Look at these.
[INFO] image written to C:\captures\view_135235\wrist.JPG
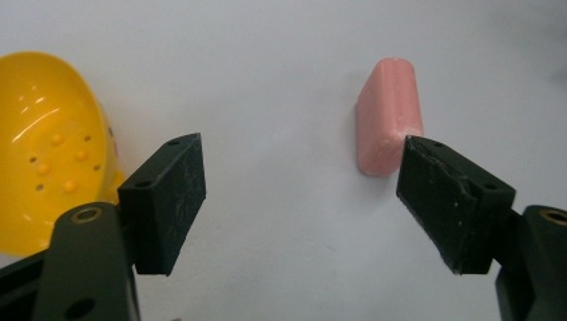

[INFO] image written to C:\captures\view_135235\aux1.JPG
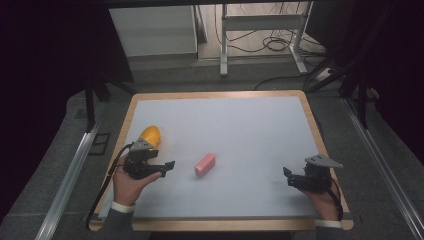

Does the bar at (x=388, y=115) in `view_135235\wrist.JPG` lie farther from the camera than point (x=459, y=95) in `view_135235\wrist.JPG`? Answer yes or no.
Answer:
No.
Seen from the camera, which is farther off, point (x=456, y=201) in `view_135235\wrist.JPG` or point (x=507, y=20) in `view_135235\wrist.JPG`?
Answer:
Point (x=507, y=20) in `view_135235\wrist.JPG`.
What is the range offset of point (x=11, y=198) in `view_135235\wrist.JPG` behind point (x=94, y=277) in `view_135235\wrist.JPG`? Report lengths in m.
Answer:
Approx. 0.105 metres.
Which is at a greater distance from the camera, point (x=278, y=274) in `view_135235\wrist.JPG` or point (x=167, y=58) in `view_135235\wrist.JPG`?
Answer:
Point (x=167, y=58) in `view_135235\wrist.JPG`.
